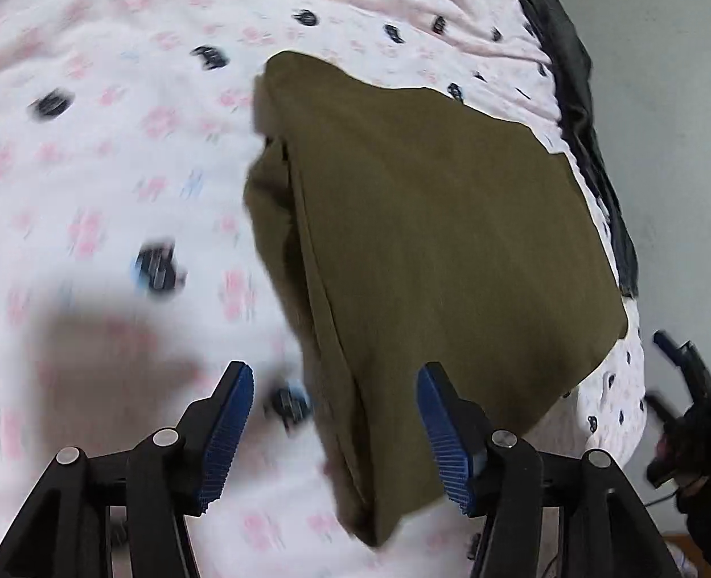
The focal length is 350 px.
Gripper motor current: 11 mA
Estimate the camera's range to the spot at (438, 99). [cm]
31.6 cm.
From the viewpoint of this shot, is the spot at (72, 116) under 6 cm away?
No.
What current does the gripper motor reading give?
11 mA
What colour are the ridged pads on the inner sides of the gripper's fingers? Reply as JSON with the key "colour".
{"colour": "blue"}
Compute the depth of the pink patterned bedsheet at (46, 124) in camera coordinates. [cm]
14.2 cm.
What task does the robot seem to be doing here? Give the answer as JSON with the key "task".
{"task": "folding or handling a piece of cloth"}
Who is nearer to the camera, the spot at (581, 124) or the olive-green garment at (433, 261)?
The olive-green garment.
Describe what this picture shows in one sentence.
A two-fingered gripper with blue pads is held over a folded olive-green cloth lying on a white sheet with a pink and black pattern.
